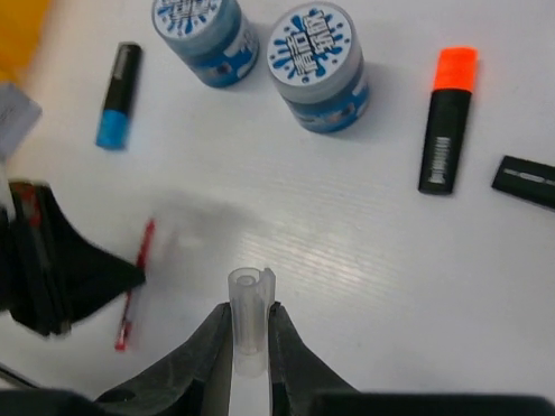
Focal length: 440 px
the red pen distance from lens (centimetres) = 38.8
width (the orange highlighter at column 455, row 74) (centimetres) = 2.5
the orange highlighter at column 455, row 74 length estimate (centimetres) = 10.8
